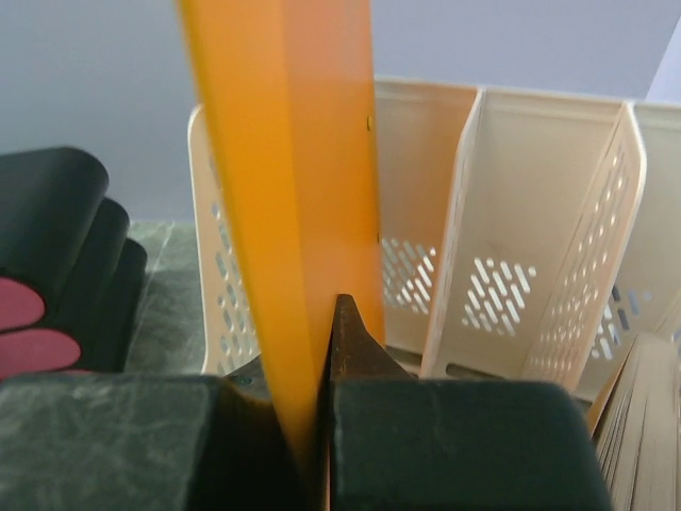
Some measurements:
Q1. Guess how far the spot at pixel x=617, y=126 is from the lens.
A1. Maybe 237 millimetres.

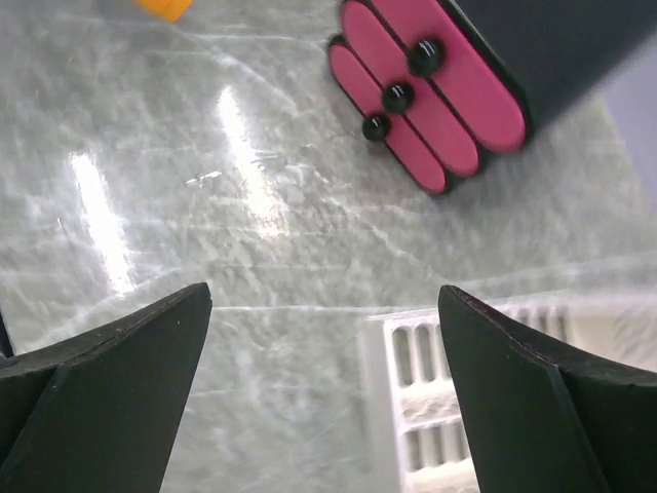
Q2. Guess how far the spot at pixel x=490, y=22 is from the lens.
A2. Maybe 271 millimetres.

